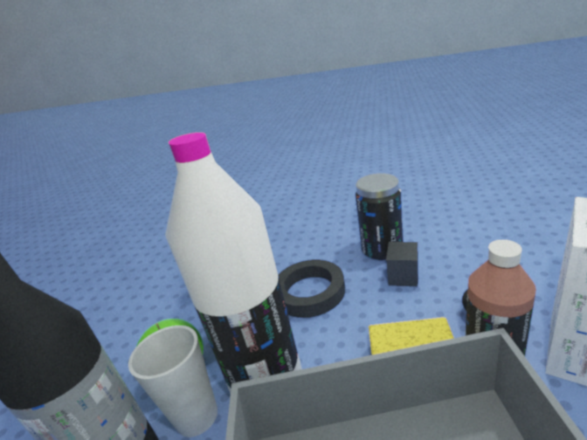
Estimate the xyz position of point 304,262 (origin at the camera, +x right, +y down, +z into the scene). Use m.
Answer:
(0.021, 0.072, 0.633)

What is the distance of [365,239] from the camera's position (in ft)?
2.056

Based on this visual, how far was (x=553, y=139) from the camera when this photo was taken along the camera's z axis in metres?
0.950

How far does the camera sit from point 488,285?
0.365 meters

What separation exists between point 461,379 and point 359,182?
332mm

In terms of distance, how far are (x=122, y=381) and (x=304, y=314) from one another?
0.813ft

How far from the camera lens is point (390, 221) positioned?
0.593 meters

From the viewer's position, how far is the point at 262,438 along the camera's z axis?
0.402 meters

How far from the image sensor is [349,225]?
0.757m

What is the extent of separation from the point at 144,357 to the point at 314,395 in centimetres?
18.3

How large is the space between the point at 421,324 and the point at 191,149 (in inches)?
13.05

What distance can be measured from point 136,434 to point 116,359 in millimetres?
200

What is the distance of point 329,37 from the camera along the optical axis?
8.691 feet

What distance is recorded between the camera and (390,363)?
0.360 metres

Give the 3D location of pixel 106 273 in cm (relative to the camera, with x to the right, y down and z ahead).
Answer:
(-36.4, 10.6, 77.3)

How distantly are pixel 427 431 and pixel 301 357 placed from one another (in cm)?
17.7

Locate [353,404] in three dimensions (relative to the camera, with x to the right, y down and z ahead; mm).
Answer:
(63, 192, 386)

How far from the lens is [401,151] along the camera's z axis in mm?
1068
